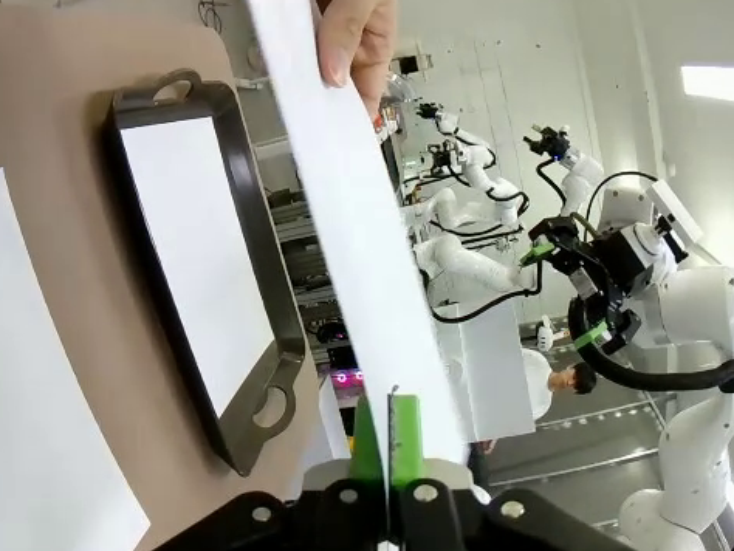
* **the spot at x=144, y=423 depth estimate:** 0.43 m
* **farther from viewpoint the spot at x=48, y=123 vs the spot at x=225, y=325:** The spot at x=225, y=325
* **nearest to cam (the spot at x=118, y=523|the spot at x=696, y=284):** The spot at x=118, y=523
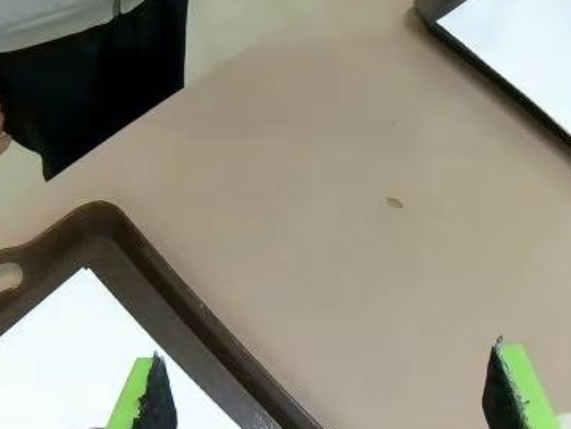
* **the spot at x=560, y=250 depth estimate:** 0.56 m
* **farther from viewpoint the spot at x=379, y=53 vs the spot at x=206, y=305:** The spot at x=379, y=53
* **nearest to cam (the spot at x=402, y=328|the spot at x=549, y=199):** The spot at x=402, y=328
